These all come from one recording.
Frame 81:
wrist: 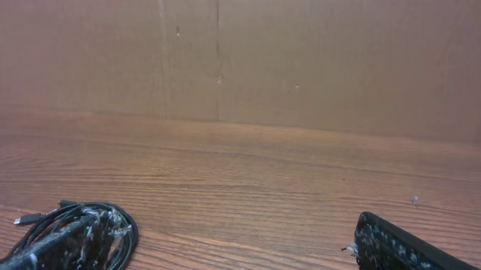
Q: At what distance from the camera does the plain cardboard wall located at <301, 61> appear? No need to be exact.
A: Roughly 561mm
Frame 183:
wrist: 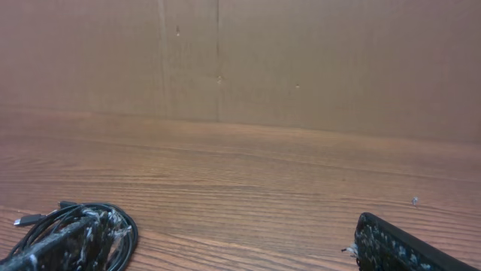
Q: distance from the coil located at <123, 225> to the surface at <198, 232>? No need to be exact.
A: Roughly 97mm
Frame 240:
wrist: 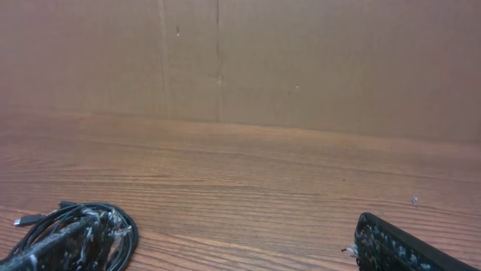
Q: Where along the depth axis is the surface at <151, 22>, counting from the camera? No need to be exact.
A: Roughly 587mm
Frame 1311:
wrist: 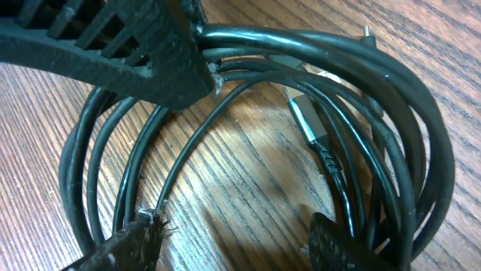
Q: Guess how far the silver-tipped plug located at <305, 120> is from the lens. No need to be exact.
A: Roughly 107mm
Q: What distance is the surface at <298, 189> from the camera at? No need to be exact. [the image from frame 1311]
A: Roughly 110mm
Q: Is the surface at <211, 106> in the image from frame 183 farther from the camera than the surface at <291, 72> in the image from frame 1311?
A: Yep
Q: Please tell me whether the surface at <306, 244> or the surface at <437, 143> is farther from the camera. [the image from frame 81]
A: The surface at <437, 143>
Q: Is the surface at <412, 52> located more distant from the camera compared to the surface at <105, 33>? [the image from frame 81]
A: Nope
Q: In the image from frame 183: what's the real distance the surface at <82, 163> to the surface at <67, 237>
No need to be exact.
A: Roughly 472mm
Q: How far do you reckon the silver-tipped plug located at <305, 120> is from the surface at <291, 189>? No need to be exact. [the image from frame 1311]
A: Roughly 32mm
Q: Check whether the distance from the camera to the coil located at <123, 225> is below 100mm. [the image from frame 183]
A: Nope
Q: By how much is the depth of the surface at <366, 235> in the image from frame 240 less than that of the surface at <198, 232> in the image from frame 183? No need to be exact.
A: 234mm
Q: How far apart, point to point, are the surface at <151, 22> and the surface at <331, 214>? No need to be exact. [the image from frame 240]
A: Roughly 568mm
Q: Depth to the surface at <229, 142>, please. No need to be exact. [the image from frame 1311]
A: Roughly 120mm
